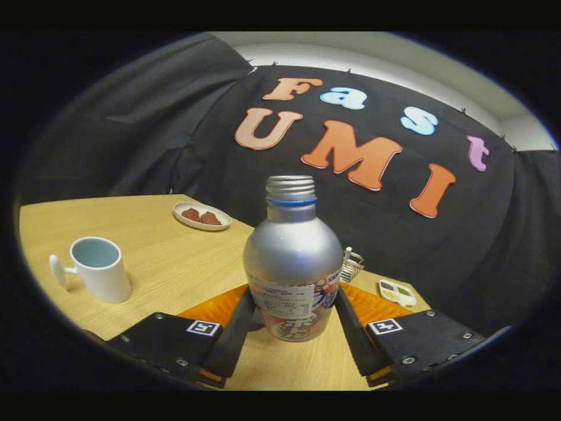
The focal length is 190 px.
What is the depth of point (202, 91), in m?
0.717
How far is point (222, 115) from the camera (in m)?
0.858
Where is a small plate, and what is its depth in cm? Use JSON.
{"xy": [181, 206], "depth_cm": 60.9}
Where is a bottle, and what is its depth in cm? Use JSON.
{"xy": [293, 254], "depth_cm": 10.0}
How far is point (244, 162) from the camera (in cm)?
90.6
